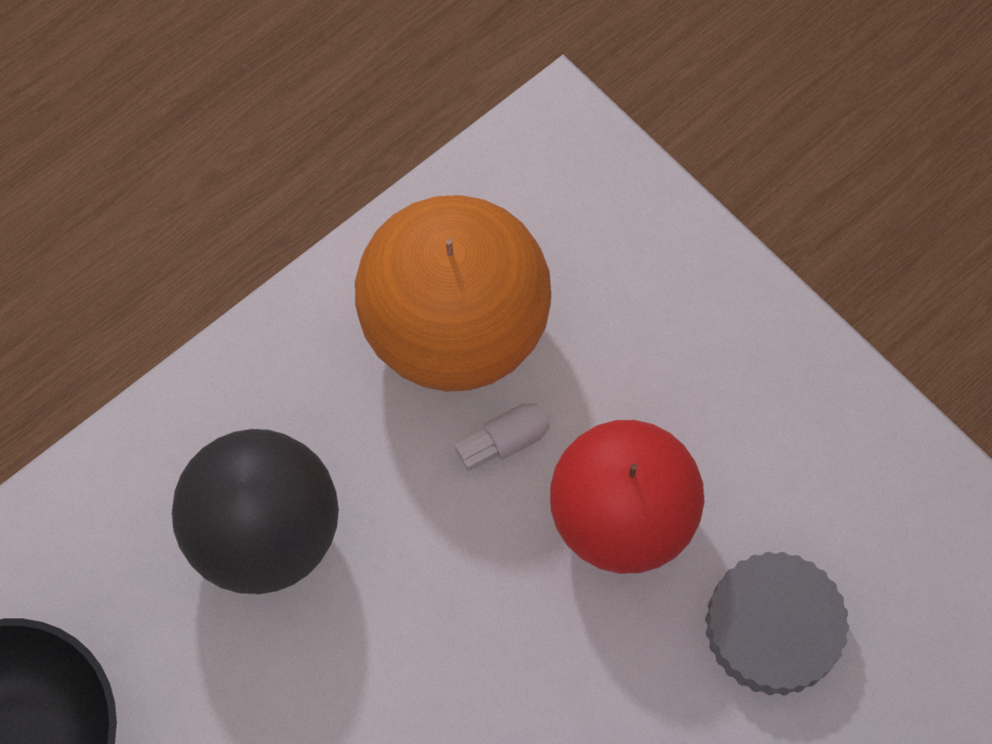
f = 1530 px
> How far would I have to move to get from the spot at (409,301) to the cap seen at (776,623) in a straight line?
19.8 centimetres.
> The plug seen at (504,436) — depth?
65.2 centimetres.
> Looking at this photo, what's the depth of the cap seen at (776,623)?
62.0 centimetres.
> Distance of the ball seen at (255,512) from the lens?
58.7 centimetres.
> The spot at (739,589) is how far from the camera?
62.6 centimetres.
